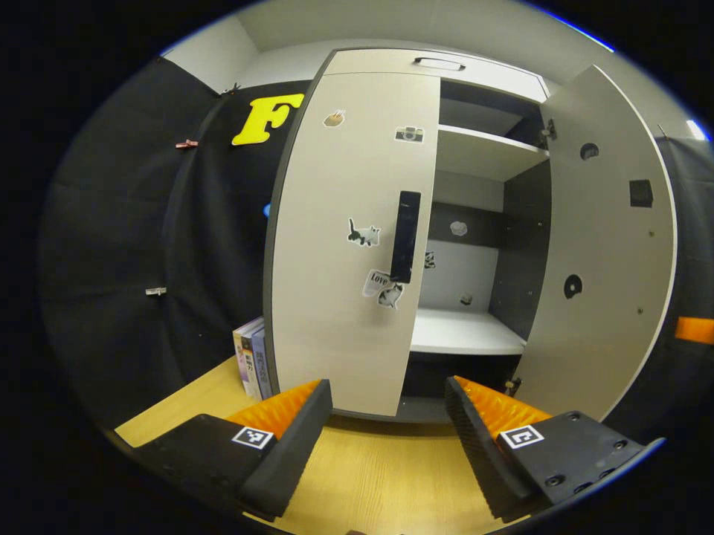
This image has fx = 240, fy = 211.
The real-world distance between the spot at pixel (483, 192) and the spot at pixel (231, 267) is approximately 947 mm.
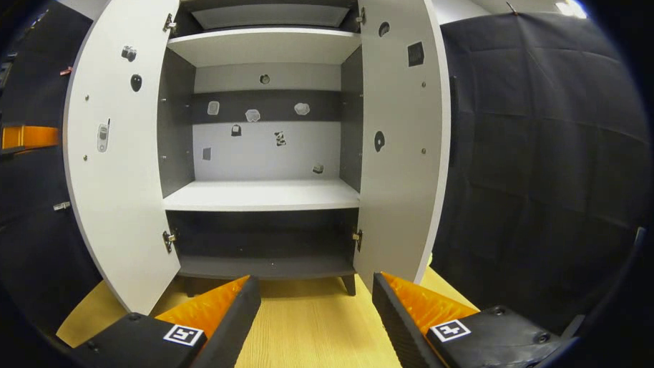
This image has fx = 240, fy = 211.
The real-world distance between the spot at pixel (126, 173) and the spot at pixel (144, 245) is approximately 168 mm.
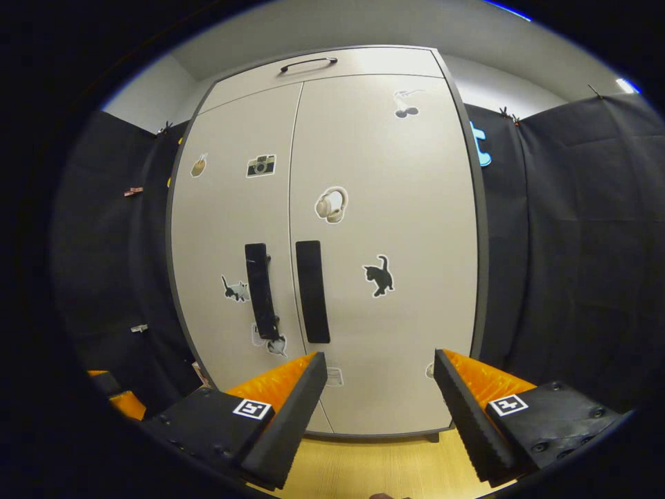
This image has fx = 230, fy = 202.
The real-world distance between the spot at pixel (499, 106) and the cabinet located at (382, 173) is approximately 1189 mm.
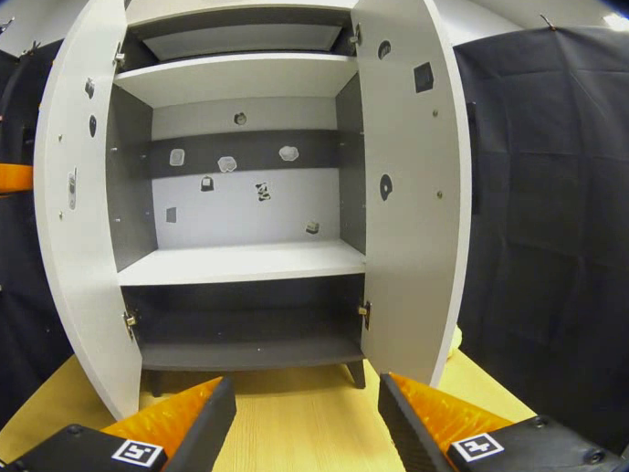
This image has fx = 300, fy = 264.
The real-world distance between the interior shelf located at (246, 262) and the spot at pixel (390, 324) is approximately 297 mm.
